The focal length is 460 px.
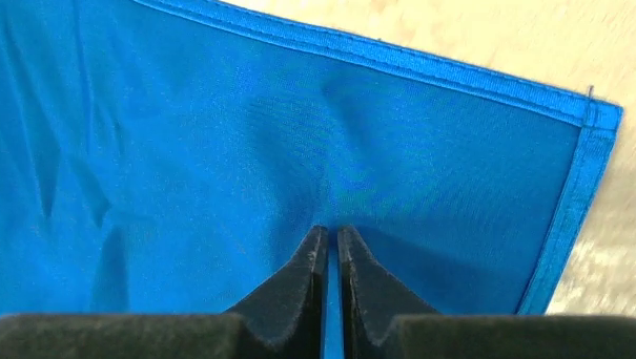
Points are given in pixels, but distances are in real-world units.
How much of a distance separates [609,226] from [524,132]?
1.48 inches

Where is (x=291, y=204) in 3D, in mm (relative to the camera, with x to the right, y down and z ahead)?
(-9, 8, 155)

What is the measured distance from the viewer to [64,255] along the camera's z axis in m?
0.188

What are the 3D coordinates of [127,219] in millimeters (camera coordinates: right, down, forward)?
(-72, 15, 175)

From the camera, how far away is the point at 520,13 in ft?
0.405

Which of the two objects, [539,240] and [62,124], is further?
[62,124]

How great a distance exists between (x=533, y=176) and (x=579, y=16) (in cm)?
4.5

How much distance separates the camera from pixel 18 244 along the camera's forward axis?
195 millimetres

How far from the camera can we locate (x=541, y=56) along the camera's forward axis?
4.89 inches

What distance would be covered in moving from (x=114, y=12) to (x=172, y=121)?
4.2 cm

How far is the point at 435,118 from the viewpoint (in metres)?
0.136

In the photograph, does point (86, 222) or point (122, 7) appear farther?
point (86, 222)

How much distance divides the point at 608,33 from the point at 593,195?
0.147ft

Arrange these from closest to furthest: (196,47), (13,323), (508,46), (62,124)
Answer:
1. (13,323)
2. (508,46)
3. (196,47)
4. (62,124)

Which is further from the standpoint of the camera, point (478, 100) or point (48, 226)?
point (48, 226)

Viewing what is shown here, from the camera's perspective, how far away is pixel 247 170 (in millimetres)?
156

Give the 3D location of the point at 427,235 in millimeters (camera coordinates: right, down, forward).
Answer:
(35, 18, 143)

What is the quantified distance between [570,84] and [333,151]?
71 mm

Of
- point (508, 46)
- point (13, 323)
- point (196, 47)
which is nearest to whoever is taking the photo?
point (13, 323)

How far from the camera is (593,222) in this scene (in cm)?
13.0

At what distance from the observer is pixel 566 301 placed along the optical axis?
137 mm

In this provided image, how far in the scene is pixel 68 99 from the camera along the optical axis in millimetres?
171
